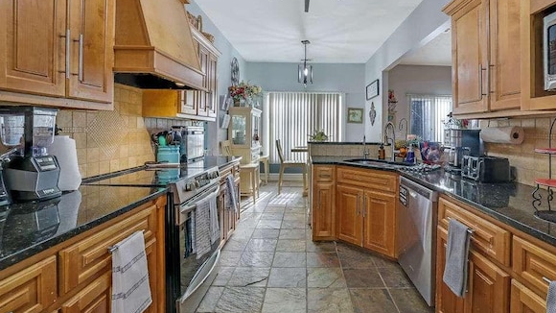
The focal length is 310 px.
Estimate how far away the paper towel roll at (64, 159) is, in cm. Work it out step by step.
Endpoints: (59, 134), (69, 192)
Real span ≈ 31.0 cm
Span in the image = √((69 − 59)² + (192 − 134)²) = 59 px
Depth = focal length × real span / span in the image = 310 × 31.0 / 59 = 162.9 cm
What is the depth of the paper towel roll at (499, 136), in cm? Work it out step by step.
Endpoints: (480, 135), (524, 135)
Real span ≈ 30.1 cm
Span in the image = 524 − 480 = 44 px
Depth = focal length × real span / span in the image = 310 × 30.1 / 44 = 212.1 cm
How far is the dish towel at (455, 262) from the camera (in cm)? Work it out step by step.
Endpoints: (460, 222), (454, 294)
Real span ≈ 37.1 cm
Span in the image = √((460 − 454)² + (294 − 222)²) = 72 px
Depth = focal length × real span / span in the image = 310 × 37.1 / 72 = 159.7 cm
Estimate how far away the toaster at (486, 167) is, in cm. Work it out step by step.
Endpoints: (461, 170), (510, 170)
Real span ≈ 33.6 cm
Span in the image = 510 − 461 = 49 px
Depth = focal length × real span / span in the image = 310 × 33.6 / 49 = 212.6 cm
